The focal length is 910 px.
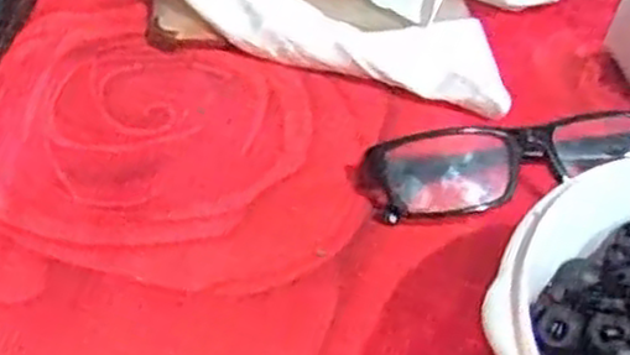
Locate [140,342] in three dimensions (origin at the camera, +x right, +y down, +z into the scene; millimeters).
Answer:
(-63, 59, 327)

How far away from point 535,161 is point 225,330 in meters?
0.161

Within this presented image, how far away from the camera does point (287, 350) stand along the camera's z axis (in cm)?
33.3

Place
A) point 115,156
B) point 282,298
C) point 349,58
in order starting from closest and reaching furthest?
1. point 282,298
2. point 115,156
3. point 349,58

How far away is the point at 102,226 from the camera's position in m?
0.357

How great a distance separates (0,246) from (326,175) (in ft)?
0.456

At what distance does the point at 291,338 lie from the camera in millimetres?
336

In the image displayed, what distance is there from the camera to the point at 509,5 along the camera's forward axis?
1.627 feet

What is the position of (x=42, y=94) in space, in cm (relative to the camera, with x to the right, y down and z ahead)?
(-12.2, -3.7, 40.0)

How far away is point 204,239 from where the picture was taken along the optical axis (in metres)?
0.362

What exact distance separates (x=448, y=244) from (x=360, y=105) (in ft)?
0.288

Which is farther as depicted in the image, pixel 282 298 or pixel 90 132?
pixel 90 132

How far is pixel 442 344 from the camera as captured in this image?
1.100 ft

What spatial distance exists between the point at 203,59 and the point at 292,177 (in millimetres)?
89

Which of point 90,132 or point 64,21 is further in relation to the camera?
point 64,21

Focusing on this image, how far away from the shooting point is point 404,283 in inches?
14.14

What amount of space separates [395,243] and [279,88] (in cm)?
10.4

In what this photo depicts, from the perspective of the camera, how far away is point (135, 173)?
1.242 feet

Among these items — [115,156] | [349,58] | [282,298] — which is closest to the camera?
[282,298]

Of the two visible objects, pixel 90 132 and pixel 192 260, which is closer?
pixel 192 260

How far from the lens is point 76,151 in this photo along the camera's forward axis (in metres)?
0.382

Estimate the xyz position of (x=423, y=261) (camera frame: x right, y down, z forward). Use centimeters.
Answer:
(4.3, 3.3, 36.8)

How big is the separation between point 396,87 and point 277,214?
0.101 m
